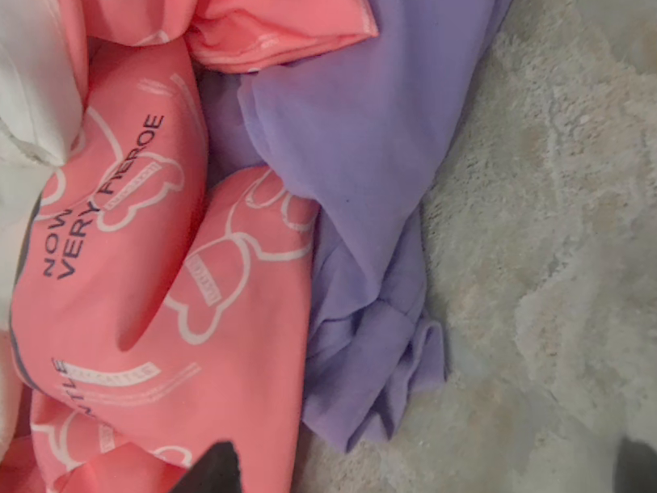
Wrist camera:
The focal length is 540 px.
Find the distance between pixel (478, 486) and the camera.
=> 184 mm
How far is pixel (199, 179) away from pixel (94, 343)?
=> 62 mm
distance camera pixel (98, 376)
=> 173 mm
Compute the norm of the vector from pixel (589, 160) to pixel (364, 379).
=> 100 mm
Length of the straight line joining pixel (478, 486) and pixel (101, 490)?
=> 138 mm
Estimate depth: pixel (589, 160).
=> 160 mm
